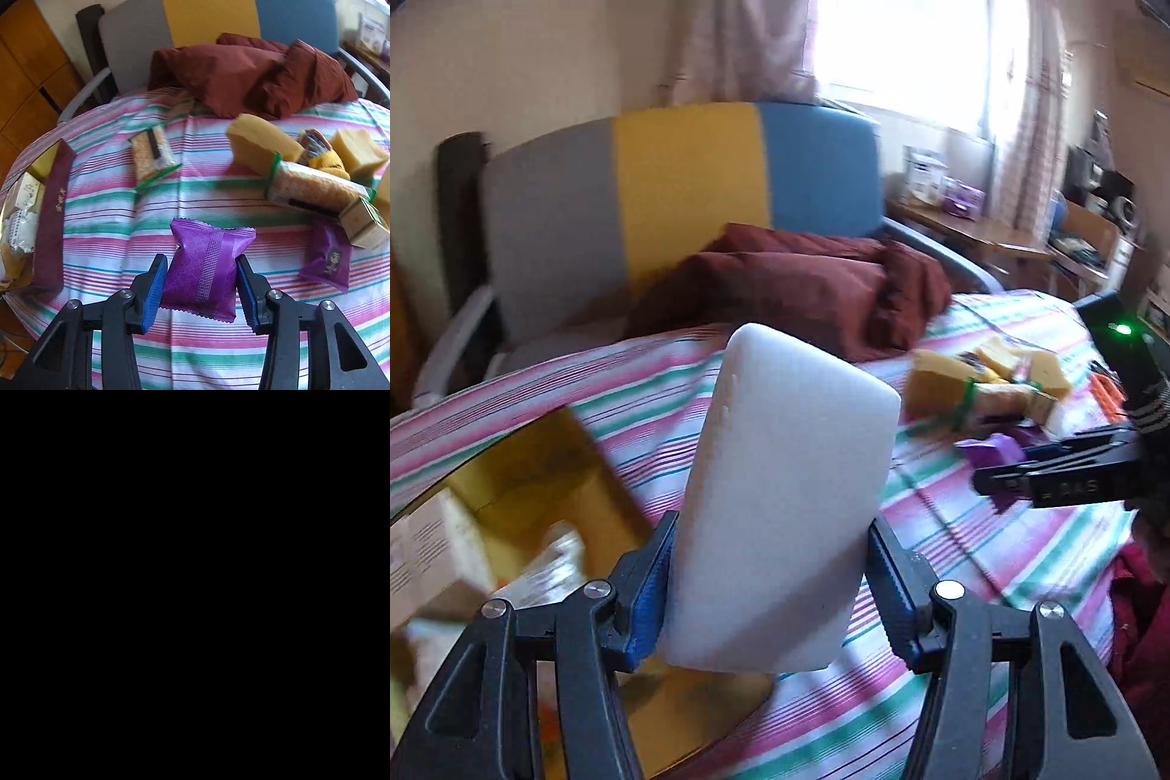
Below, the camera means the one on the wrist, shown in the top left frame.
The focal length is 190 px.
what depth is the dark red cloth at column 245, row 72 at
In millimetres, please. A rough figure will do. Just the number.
228
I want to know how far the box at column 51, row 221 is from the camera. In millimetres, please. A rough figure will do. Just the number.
217
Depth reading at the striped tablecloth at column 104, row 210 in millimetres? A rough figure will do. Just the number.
229
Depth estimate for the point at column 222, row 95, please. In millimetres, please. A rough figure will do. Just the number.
247
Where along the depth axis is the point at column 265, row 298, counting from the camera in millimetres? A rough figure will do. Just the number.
69
